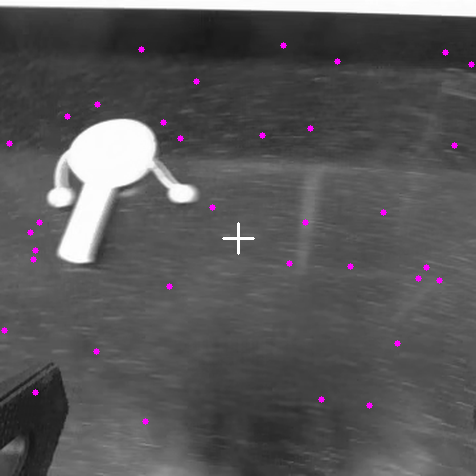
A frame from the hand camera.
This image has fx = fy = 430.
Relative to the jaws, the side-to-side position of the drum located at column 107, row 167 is 105 mm to the left.
